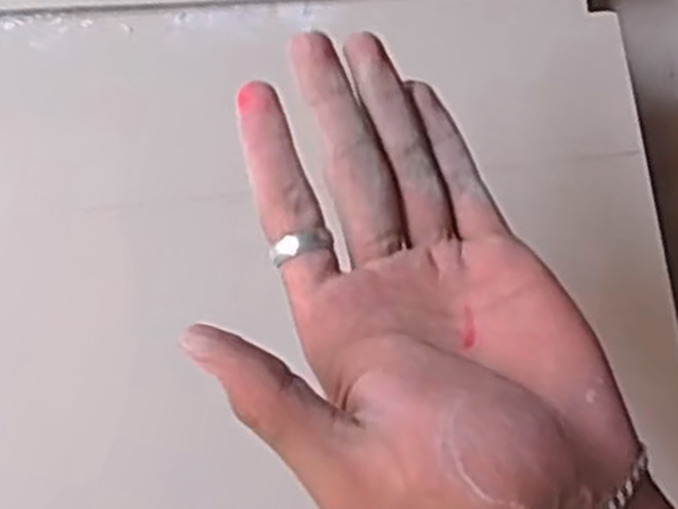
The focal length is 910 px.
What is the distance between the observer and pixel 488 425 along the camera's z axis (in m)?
0.265

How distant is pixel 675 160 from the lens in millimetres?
542

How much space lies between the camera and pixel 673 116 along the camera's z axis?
1.798 ft

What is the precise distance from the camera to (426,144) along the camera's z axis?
31.7cm

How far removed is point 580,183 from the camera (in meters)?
0.476

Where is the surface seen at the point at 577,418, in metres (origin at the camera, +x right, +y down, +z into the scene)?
(0.073, 0.049, 0.287)

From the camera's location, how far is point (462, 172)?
1.061 ft

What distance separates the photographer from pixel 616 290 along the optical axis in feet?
1.527

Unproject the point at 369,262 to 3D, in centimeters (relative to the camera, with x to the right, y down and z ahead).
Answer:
(1.1, 0.2, 31.1)

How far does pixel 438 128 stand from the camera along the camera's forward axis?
32.2 cm

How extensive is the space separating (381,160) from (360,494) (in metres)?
0.109

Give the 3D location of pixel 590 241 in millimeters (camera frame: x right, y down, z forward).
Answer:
(130, -9, 472)

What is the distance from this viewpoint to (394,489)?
0.261 meters
